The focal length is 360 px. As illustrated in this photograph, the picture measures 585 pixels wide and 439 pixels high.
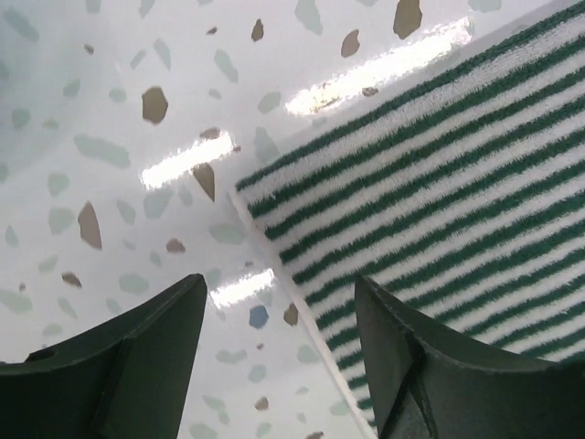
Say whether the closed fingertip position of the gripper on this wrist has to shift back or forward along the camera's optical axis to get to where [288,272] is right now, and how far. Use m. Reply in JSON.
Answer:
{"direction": "forward", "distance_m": 0.065}

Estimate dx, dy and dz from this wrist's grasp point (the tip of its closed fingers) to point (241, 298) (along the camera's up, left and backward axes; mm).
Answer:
(-22, 26, -69)

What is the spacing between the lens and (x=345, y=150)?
0.195 m

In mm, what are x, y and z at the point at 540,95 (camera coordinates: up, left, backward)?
(69, -131, -191)

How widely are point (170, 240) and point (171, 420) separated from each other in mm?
119

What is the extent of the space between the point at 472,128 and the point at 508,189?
4.2 cm

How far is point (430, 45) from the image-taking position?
18.4 cm

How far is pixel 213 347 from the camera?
224 mm

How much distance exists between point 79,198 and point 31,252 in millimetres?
46

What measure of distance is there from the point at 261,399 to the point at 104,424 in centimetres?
18.2

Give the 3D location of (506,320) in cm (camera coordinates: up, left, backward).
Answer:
(-6.1, -13.1, -22.1)

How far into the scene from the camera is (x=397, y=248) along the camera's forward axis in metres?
0.210

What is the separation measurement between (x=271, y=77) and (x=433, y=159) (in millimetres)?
100

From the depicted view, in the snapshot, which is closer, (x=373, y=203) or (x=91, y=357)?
(x=91, y=357)

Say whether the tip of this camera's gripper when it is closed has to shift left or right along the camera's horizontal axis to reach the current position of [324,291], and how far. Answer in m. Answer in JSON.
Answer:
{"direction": "right", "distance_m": 0.024}

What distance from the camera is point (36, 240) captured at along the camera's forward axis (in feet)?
0.680

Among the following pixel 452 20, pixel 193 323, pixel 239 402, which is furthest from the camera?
pixel 239 402

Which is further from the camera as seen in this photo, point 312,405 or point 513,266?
point 312,405

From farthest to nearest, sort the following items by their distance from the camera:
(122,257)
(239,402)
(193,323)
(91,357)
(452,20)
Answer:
(239,402) → (122,257) → (452,20) → (193,323) → (91,357)

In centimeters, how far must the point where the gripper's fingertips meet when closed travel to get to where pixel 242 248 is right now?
6.6

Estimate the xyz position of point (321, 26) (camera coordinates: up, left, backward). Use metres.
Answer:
(0.100, -0.012, -0.182)

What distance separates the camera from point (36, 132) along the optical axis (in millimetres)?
193

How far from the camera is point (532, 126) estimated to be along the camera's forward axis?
0.194 m

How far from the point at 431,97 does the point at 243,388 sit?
21.0 centimetres

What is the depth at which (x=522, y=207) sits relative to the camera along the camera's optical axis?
205 millimetres

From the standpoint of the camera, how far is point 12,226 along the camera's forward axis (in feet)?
0.673

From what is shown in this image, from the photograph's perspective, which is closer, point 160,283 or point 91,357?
point 91,357
